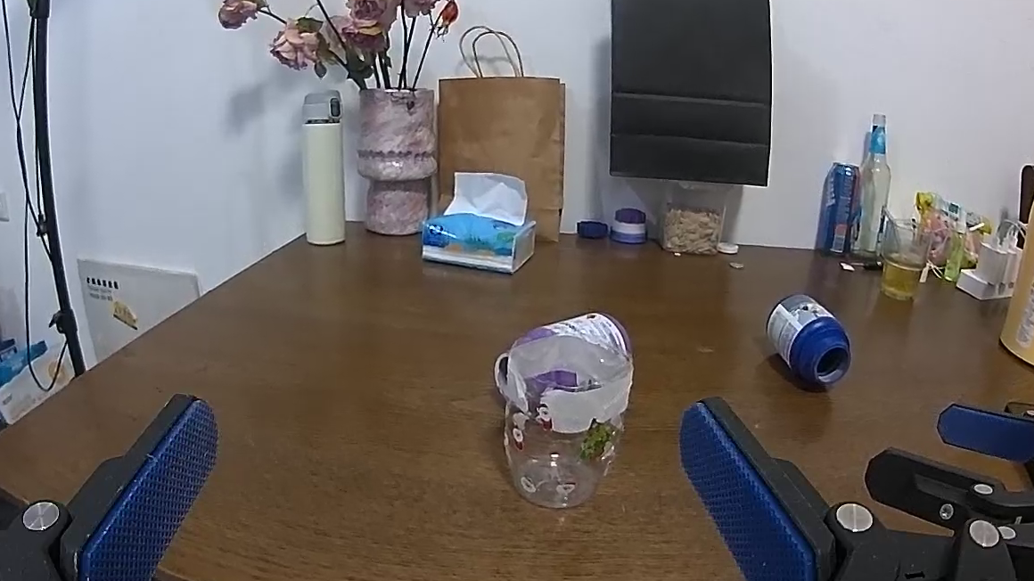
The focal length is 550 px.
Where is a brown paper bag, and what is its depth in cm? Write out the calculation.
Location: (496, 121)
Edges: (437, 132), (563, 135)
Size in pixels = √((563 − 437)² + (135 − 132)²) = 126 px
Actual size ≈ 20.6 cm
Depth = focal length × actual size ÷ size in pixels = 550 × 20.6 ÷ 126 = 89.9 cm
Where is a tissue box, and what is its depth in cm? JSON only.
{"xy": [442, 246], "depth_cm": 74.0}
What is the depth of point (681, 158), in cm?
75.8
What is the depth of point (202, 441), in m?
0.099
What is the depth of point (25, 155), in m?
1.160
